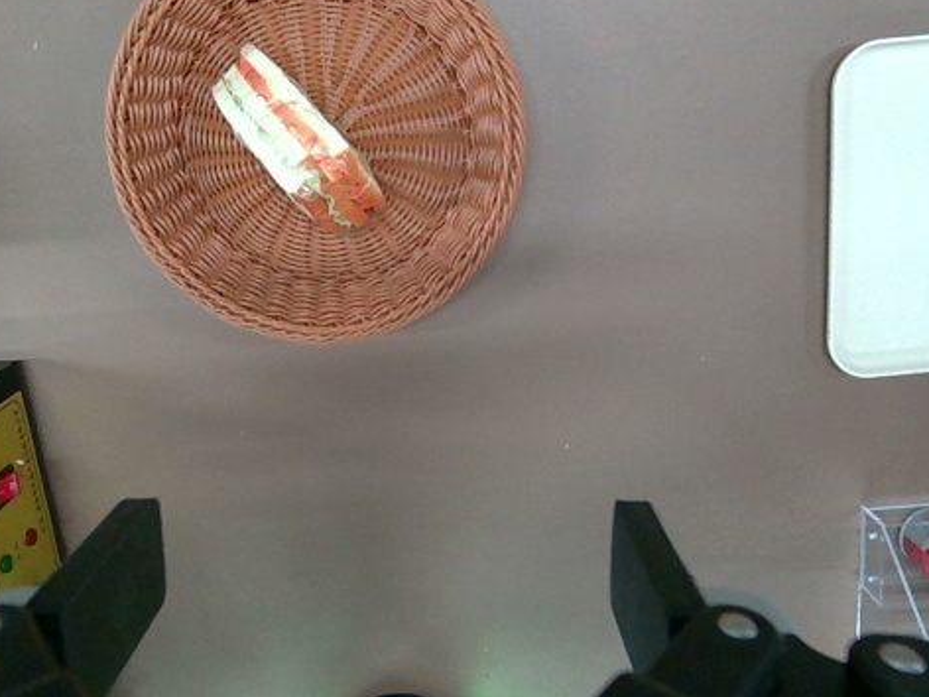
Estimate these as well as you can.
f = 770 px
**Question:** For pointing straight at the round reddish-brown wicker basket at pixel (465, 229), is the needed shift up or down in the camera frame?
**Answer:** I'd say up.

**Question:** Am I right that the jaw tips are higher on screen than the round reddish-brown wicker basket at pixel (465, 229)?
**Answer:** No.

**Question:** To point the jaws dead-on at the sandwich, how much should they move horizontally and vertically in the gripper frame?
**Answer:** Correction is 81 millimetres left and 79 millimetres up.

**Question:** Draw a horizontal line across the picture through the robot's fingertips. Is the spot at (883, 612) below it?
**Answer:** Yes.

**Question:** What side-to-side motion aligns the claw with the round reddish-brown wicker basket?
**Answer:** About 26 millimetres right, I think.

